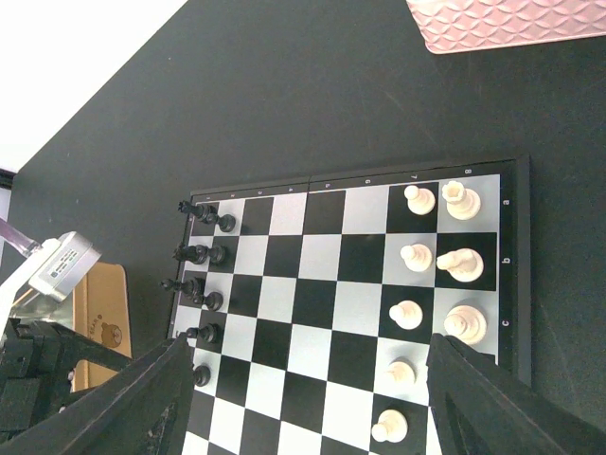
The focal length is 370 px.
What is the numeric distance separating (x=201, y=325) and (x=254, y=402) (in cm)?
8.1

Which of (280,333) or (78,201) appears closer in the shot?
(280,333)

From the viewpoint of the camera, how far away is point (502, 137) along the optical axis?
220mm

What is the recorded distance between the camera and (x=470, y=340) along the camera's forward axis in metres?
0.19

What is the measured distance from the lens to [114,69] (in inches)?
24.97

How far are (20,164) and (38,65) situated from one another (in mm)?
300

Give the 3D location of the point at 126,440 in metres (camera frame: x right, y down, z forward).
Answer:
(-0.030, 0.036, 0.063)

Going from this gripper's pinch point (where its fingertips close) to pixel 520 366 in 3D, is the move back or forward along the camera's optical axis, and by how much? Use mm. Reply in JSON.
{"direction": "forward", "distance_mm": 81}

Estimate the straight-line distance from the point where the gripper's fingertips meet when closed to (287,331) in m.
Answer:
0.17

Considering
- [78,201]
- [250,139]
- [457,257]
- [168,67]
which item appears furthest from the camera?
[78,201]

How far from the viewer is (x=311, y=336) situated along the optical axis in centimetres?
24.5

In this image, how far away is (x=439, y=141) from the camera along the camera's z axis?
0.24 metres

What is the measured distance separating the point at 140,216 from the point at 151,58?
0.24 meters

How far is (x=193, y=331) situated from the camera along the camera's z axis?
27.9 centimetres

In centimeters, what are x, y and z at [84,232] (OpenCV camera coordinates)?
(-29.6, 0.6, 50.7)

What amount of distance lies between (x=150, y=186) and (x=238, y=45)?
0.617 ft

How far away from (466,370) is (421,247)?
143mm

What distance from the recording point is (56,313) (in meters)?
0.48

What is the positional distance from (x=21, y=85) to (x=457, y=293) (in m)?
0.76

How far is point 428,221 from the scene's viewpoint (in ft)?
0.72

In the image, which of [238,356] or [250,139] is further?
[250,139]

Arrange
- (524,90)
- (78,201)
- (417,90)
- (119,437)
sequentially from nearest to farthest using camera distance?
(119,437), (524,90), (417,90), (78,201)

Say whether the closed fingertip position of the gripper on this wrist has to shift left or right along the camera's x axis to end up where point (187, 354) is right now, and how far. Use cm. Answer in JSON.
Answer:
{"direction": "left", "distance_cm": 3.1}

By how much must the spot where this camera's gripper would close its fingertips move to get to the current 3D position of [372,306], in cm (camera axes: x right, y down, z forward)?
(4.2, 1.4, 13.0)

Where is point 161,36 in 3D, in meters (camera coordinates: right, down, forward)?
(-0.195, -0.272, 0.520)

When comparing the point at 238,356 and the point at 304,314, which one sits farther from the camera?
the point at 238,356

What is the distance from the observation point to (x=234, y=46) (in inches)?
15.96
